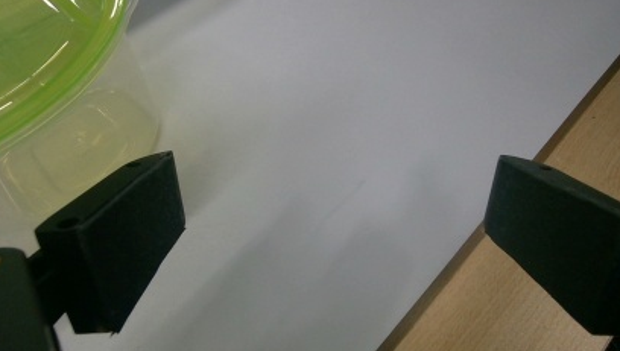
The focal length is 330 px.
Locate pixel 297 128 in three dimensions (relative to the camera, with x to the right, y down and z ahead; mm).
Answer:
(-6, -22, 155)

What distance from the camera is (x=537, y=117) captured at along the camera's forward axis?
0.151 metres

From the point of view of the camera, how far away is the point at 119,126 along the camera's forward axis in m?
0.161

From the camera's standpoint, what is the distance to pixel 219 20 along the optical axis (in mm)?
195

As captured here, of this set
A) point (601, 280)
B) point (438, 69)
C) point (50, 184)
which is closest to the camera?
point (601, 280)

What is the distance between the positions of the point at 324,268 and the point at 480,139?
0.091 m

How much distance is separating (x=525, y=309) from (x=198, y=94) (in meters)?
0.174

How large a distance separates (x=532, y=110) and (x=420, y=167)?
64 mm

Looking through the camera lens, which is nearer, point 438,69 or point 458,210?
point 458,210

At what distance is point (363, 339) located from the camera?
0.112 meters

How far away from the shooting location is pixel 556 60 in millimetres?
167

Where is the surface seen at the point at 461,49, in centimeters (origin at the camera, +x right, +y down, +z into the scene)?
(8.0, -6.7, 17.4)

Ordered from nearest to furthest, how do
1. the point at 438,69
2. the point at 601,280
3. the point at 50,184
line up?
the point at 601,280, the point at 50,184, the point at 438,69

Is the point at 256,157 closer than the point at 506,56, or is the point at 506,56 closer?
the point at 256,157

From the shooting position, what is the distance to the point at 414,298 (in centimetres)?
11.7

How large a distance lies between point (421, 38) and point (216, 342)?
175 millimetres

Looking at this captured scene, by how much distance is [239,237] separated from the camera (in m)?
0.131

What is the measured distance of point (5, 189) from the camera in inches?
5.84

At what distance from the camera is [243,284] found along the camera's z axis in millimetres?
122

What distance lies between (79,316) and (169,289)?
6.5 cm

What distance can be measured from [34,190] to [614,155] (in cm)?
27.1

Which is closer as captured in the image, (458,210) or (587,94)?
(458,210)

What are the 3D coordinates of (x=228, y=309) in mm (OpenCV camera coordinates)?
(-29, 48, 118)
